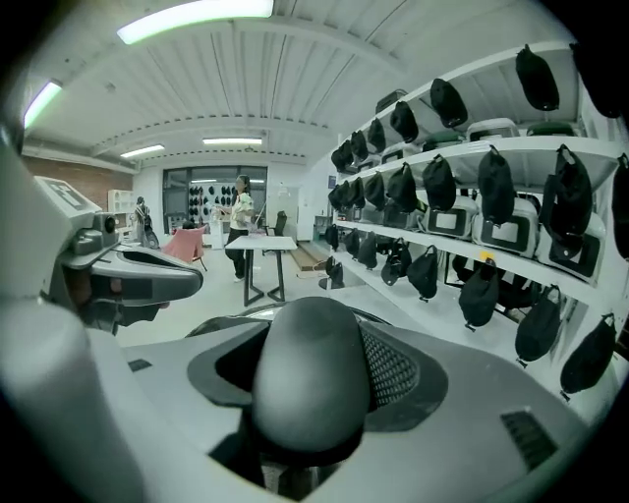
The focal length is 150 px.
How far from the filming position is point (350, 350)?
79 millimetres

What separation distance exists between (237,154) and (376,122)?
4294 millimetres

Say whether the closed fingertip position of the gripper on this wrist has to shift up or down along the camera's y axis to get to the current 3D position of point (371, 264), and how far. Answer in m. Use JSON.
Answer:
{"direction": "down", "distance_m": 0.050}

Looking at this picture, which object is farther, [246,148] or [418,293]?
[246,148]

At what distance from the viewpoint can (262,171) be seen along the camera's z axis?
4164mm

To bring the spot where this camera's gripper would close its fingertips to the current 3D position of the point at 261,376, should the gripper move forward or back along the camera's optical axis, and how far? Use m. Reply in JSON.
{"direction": "back", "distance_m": 0.038}

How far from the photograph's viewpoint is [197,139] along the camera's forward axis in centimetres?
248.0

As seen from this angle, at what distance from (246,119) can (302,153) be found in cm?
213.1

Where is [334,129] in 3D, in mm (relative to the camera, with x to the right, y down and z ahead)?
(435, -2371, 2414)

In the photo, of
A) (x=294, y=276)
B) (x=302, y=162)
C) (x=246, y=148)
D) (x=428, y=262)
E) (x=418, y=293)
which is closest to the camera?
(x=428, y=262)

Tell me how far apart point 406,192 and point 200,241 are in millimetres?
2820

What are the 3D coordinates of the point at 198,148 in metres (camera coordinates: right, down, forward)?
(-3.148, -2.797, 2.996)

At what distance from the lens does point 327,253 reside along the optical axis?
3.49 m

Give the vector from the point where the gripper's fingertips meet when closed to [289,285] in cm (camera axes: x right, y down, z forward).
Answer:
(-34.7, 48.9, 212.7)

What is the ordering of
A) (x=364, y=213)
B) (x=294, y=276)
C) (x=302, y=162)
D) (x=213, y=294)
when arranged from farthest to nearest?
1. (x=302, y=162)
2. (x=294, y=276)
3. (x=213, y=294)
4. (x=364, y=213)

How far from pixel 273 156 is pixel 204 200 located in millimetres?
2516

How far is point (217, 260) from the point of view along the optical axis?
3.02m

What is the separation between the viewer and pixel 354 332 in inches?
3.58

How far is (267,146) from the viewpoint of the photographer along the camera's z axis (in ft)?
11.19

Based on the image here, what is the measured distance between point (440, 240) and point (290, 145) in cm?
407.2

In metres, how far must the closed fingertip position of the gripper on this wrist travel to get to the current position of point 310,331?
0.02

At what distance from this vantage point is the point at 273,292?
76.32 inches

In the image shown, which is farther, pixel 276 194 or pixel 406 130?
pixel 276 194

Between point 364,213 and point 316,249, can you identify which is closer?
point 364,213

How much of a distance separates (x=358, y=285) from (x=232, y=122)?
3.45m

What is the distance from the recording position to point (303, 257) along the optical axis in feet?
10.83

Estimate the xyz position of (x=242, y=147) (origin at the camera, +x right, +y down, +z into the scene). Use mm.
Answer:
(-1936, -2831, 3396)
